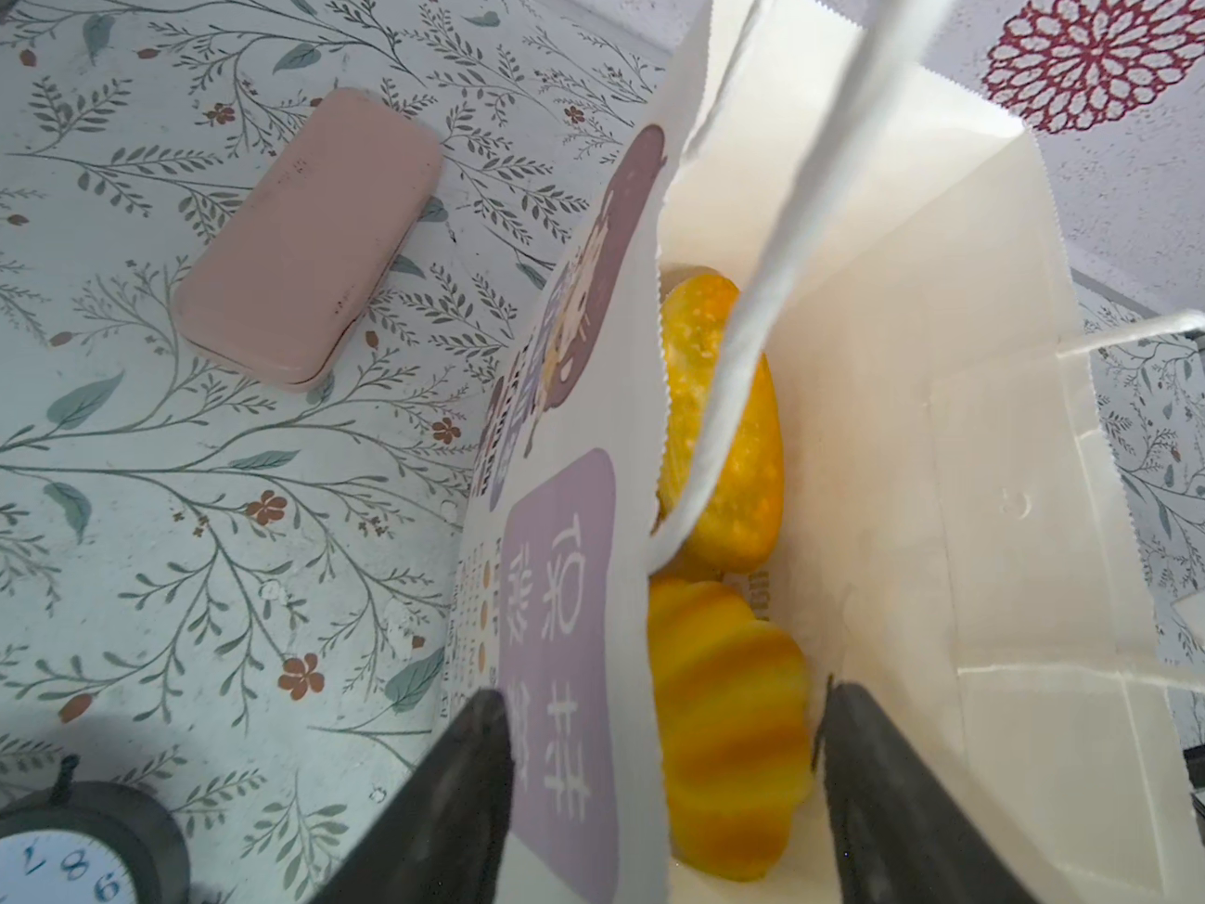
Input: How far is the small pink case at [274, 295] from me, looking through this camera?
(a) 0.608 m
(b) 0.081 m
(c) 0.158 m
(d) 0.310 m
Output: (d)
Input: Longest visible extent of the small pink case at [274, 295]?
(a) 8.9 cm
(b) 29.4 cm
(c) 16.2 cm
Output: (c)
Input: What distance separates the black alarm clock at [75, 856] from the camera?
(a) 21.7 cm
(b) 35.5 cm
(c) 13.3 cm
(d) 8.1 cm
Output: (a)
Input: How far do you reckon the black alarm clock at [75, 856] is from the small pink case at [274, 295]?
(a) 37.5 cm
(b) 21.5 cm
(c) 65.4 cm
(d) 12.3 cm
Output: (b)
